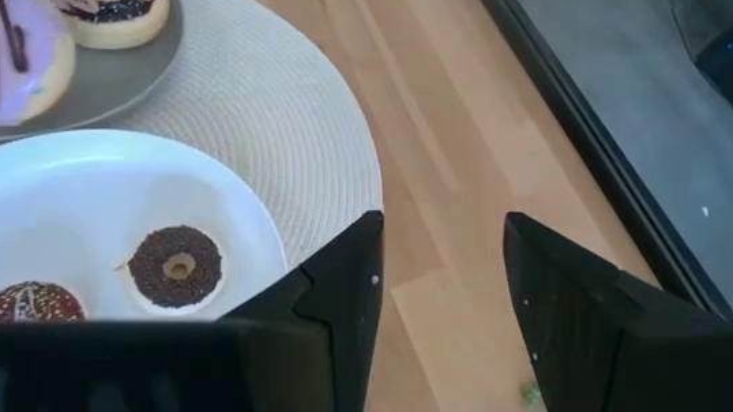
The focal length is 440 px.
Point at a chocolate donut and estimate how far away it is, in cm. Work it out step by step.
Pixel: (176, 263)
Opposite edges: (166, 228), (185, 305)
Apparent size = √((185 − 166)² + (305 − 228)²) = 79 px
Actual size ≈ 4.4 cm
Distance from the camera = focal length × actual size / apparent size = 440 × 4.4 / 79 = 24.5 cm
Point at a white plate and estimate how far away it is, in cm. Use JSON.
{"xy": [78, 191], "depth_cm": 25.3}
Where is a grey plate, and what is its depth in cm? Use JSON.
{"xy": [117, 75], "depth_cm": 29.1}
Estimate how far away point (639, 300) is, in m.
0.064
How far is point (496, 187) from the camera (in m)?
0.378
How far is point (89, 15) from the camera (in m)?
0.279
